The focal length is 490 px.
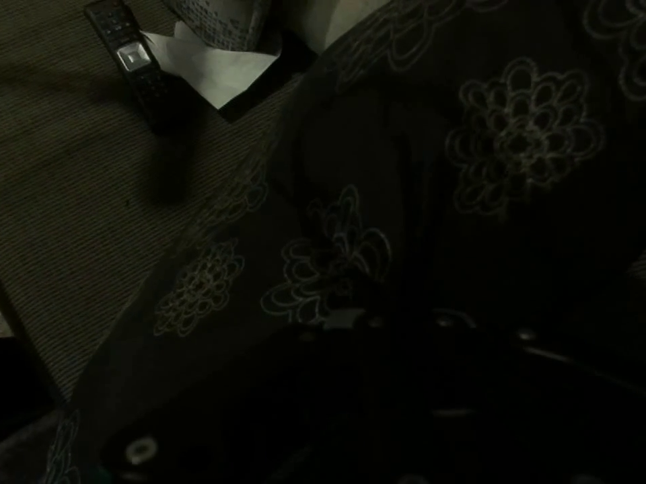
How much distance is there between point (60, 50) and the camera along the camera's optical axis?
24.65 inches

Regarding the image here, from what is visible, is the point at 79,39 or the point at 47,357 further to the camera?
the point at 79,39

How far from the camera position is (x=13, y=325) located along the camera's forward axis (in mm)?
567

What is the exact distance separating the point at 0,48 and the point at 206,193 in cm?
32.6

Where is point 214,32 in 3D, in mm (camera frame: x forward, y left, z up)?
(618, 137, 265)

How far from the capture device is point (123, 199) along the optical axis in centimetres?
59.4

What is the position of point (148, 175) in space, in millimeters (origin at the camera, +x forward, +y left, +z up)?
(607, 219, 84)

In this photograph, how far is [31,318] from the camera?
554 mm

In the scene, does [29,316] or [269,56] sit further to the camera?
[269,56]

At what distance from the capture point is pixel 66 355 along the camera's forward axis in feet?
1.803

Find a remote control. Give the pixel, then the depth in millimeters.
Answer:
(131, 62), 620 millimeters

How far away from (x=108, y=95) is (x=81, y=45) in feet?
0.264

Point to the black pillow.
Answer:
[515, 154]

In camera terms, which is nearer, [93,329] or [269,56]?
[93,329]

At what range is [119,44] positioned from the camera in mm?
621

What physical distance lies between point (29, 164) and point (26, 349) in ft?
0.732

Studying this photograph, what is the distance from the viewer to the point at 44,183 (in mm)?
583

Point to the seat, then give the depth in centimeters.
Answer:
[58, 174], 58.8 centimeters

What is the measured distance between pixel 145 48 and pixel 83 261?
284 mm

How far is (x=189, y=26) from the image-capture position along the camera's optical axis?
64.2 cm
